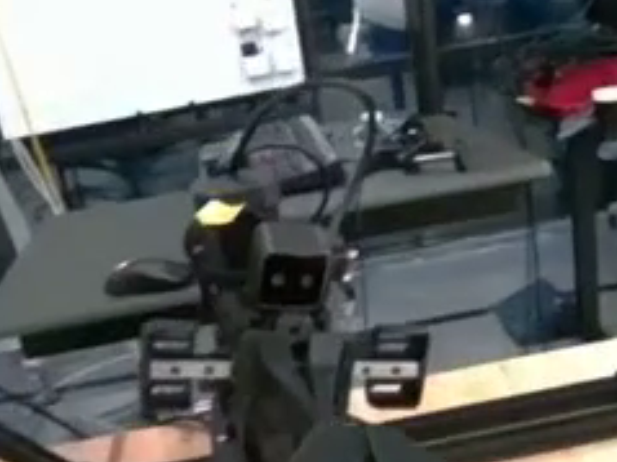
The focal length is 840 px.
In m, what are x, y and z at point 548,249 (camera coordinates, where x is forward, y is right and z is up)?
(3.497, 0.994, -0.080)

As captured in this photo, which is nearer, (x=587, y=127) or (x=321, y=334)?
(x=321, y=334)

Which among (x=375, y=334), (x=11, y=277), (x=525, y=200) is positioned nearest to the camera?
(x=375, y=334)

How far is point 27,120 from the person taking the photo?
316.7 cm

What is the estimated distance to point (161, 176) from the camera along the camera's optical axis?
337.4cm

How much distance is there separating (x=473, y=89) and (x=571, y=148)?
1.173 metres

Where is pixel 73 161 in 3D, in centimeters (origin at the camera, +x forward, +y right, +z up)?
(333.2, -93.1, 27.1)

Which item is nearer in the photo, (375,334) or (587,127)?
(375,334)

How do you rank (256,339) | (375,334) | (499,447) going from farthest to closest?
(499,447) → (375,334) → (256,339)

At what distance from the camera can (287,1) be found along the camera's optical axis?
3.164 metres

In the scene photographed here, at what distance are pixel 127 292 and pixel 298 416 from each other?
65.4cm

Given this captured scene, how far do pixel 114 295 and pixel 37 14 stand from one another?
2284 millimetres

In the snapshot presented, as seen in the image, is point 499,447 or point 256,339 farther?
point 499,447

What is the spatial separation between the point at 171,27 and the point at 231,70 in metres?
0.267

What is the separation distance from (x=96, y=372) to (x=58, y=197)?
78.2 cm

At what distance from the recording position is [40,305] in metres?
1.111

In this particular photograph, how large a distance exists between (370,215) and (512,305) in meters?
2.146

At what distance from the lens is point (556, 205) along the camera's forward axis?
3645 millimetres

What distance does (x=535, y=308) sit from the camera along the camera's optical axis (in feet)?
9.819

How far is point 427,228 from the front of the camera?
43.16 inches

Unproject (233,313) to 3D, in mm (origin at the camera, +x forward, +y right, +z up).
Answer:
(556, -50, -56)

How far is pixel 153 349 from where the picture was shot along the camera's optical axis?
507 millimetres

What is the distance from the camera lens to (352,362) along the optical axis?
1.740ft
